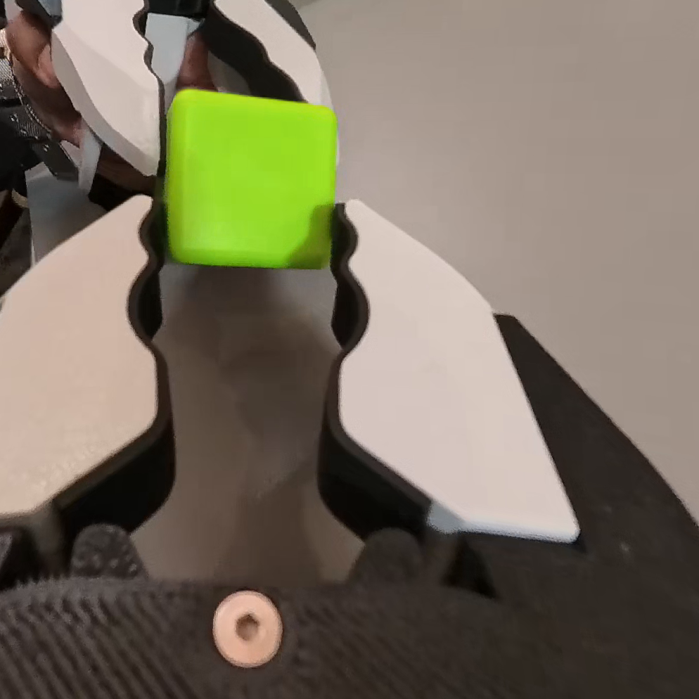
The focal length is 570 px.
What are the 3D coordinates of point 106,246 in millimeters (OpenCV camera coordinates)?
(-47, -20, 101)

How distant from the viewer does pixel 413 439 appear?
7.9cm

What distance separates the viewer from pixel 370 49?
316 mm

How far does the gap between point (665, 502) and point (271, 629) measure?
4.9 cm

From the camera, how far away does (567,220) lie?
0.227 m

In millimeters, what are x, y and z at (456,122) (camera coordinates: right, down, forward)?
(49, -111, 267)

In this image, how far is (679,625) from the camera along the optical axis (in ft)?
0.223

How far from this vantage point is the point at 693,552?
74 millimetres

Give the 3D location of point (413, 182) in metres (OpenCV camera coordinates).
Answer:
(0.027, -0.077, 0.252)

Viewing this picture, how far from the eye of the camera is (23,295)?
88 mm

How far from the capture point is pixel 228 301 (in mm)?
236

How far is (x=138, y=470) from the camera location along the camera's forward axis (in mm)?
71

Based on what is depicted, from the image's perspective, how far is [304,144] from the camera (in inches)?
5.18
